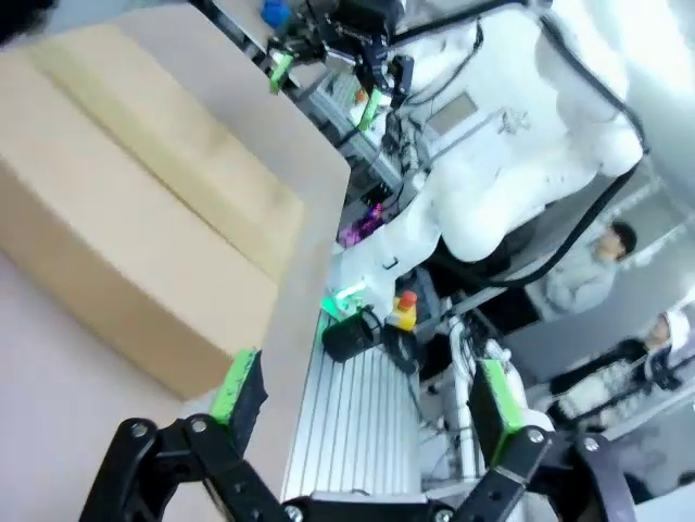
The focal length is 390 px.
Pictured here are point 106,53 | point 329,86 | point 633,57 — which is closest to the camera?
point 106,53

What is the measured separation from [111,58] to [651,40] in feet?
11.93

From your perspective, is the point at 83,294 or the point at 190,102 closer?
the point at 83,294

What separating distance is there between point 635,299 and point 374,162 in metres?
2.55

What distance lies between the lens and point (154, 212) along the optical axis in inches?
11.48

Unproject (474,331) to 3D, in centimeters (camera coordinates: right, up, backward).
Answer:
(39.5, -20.3, -119.3)

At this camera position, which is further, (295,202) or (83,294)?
(295,202)

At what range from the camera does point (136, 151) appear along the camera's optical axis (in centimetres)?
30.2

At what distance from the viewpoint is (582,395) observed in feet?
5.79

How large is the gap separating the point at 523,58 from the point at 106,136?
10.861ft

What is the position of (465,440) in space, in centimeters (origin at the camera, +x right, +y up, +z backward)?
(27.5, -41.0, -84.1)

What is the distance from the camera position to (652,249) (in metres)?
2.74

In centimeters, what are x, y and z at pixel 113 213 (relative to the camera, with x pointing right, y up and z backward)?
(-17.6, 4.0, -25.6)

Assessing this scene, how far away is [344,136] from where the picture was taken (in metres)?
1.72

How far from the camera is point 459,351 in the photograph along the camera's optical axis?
3.521ft

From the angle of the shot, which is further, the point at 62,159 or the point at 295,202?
the point at 295,202

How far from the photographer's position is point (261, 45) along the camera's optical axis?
1.42 m

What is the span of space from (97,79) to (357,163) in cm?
162.1

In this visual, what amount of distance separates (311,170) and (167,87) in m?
0.44

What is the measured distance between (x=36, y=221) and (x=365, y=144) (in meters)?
1.63

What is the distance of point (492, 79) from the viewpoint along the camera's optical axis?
288.9 centimetres

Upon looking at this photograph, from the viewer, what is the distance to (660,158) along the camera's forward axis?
10.009 ft

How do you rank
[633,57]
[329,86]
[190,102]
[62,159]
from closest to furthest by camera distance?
[62,159]
[190,102]
[329,86]
[633,57]
